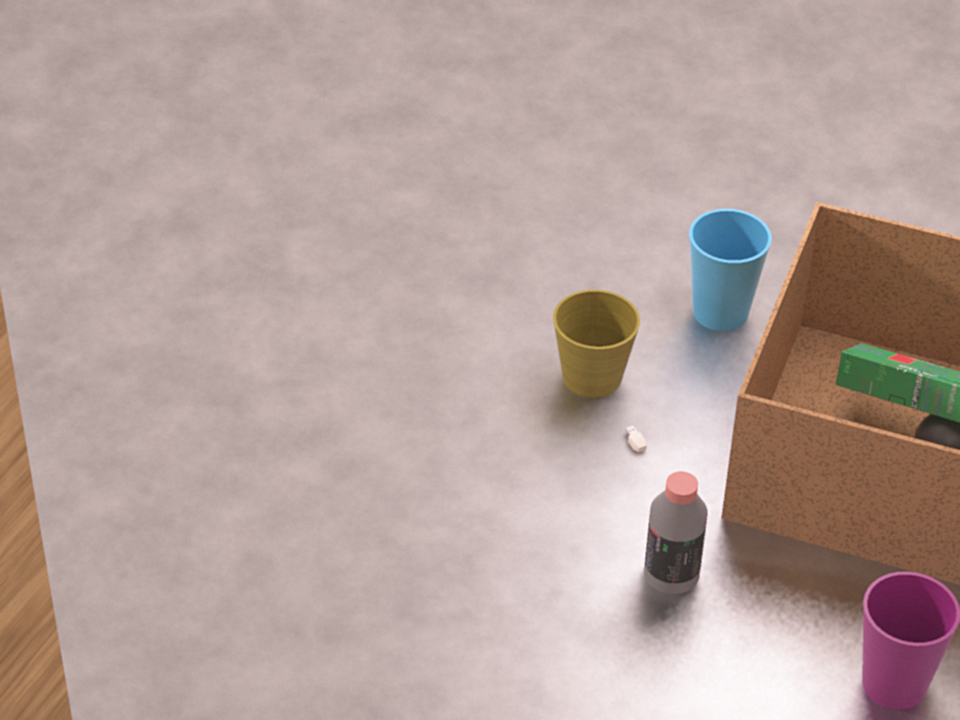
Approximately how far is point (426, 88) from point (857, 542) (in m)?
0.845

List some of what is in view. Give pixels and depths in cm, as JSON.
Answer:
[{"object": "bottle", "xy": [676, 535], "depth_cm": 215.3}, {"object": "plug", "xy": [636, 439], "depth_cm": 234.3}]

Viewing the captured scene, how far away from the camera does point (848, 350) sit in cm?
233.7

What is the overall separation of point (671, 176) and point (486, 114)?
0.238 m

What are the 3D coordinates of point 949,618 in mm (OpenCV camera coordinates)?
(420, 231, 2079)

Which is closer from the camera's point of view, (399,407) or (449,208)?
(399,407)

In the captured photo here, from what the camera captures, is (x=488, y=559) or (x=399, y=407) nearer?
(x=488, y=559)

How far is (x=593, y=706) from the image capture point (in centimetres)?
211.2

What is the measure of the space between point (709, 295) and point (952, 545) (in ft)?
1.315

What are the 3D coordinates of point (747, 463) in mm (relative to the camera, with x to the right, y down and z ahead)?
(255, 99, 2218)

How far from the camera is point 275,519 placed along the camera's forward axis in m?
2.268

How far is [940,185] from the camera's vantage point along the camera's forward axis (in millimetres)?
2657

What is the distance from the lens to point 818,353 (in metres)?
2.448

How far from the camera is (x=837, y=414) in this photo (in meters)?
2.384

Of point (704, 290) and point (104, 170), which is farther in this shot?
point (104, 170)

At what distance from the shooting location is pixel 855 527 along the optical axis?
2.224 m

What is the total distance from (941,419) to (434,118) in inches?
29.55

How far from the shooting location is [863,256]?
238.7cm
